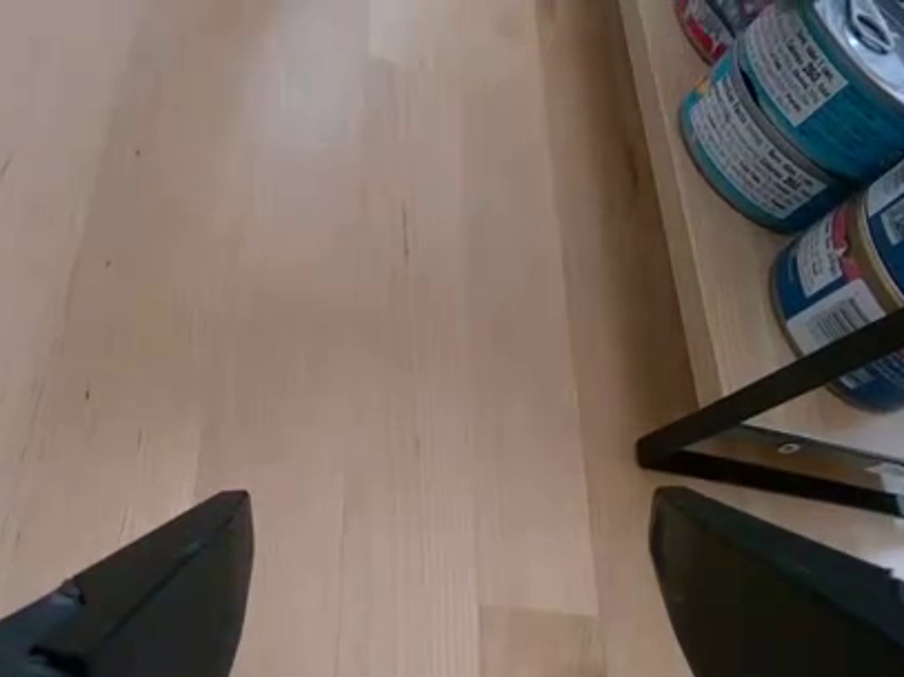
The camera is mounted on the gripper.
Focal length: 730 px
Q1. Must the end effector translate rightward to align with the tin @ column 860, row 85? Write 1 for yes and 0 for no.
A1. 1

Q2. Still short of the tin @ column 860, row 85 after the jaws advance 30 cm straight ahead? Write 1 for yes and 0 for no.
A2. 0

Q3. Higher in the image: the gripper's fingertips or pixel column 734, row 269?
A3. pixel column 734, row 269

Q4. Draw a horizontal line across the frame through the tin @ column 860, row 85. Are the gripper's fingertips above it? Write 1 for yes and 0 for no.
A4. 0

